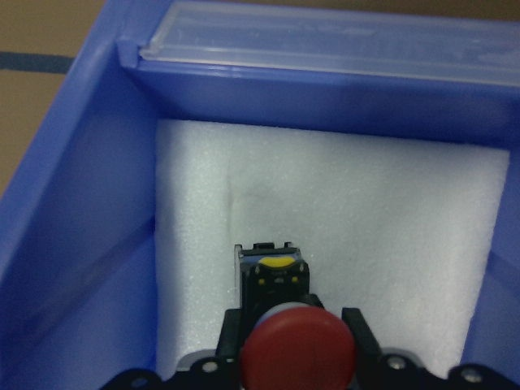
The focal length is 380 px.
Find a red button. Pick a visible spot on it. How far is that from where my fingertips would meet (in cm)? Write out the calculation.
Where the fingertips would meet: at (291, 331), depth ≈ 16.0 cm
Red button: at (302, 348), depth ≈ 11.6 cm
Forward = object depth − fingertip depth = 11.6 − 16.0 = -4.4 cm
Right of the fingertips ≈ 0.0 cm
Down from the fingertips ≈ -1.0 cm
Straight-line distance = √(forward² + right² + down²) = √((-4.4)² + 0.0² + (-1.0)²) = 4.5 cm
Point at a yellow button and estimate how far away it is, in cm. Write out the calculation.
Position in the image: (282, 262)
Edges: (259, 262), (294, 261)
Span in pixels = √((294 − 259)² + (262 − 261)²) = 35 px
Actual span ≈ 1.5 cm
Distance = focal length × actual span / span in pixels = 380 × 1.5 / 35 = 16.3 cm
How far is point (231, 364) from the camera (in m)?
0.116
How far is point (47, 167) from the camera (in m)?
0.112
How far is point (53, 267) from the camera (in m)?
0.117
